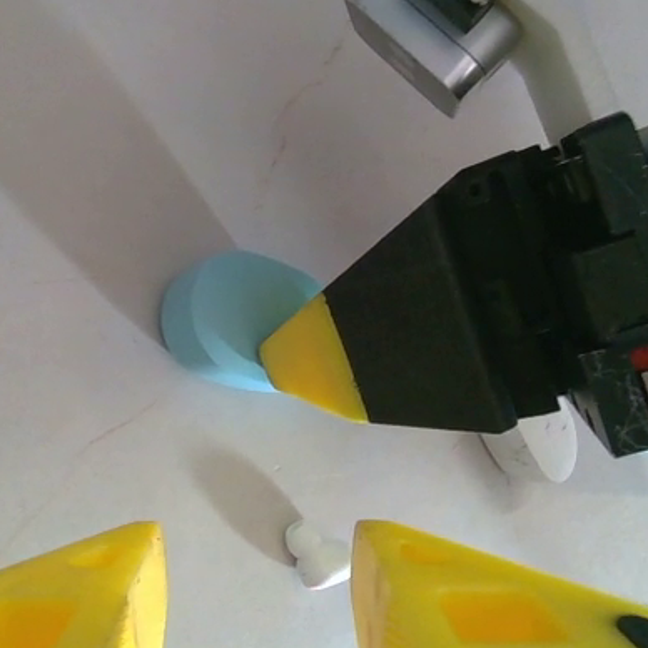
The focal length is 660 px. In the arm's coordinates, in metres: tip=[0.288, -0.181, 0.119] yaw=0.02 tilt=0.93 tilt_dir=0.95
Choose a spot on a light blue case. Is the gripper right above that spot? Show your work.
Light blue case: pixel (217, 323)
Spot straight below the gripper: (16, 520)
Error right in the image ≈ 0.046 m
Error up in the image ≈ 0.054 m
Image right, in the arm's axes = (cos(yaw), sin(yaw)) = (cos(0.02), sin(0.02)) = (1.000, 0.020)
Image up, in the arm's axes = (-sin(yaw), cos(yaw)) = (-0.020, 1.000)
Move = error right · image right + error up · image up = 0.046 · (1.000, 0.020) + 0.054 · (-0.020, 1.000) = (0.045, 0.055) m
New position = tip + move = (0.288, -0.181) + (0.045, 0.055) = (0.333, -0.126) m
Distance to move = √(0.045² + 0.055²) = 0.071 m
Lined up (within 0.02 m)? 0.071 ≥ 0.02, so no
